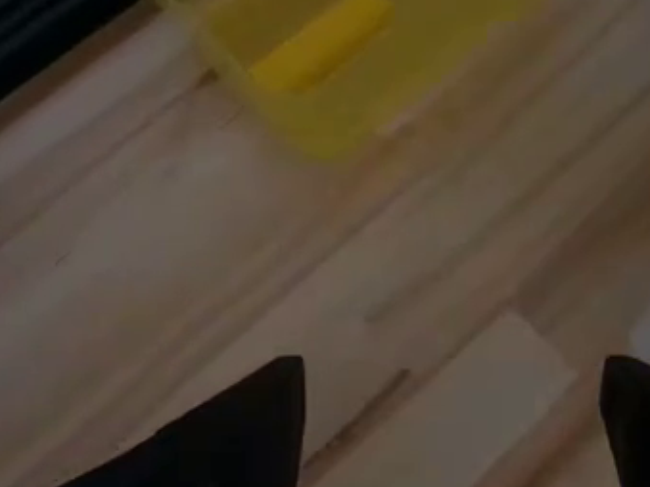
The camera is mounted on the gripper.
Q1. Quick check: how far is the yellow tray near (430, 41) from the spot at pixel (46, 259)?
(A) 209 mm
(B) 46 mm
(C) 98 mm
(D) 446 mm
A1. A

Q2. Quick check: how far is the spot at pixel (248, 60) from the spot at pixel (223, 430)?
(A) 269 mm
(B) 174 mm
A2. A

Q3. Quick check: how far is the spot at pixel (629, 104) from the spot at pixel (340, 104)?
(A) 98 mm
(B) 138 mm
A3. B

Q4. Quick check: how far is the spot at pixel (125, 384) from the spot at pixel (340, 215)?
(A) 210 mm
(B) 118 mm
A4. B

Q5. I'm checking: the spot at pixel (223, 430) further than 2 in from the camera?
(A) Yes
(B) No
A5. A

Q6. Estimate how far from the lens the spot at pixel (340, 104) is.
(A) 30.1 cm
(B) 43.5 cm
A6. A

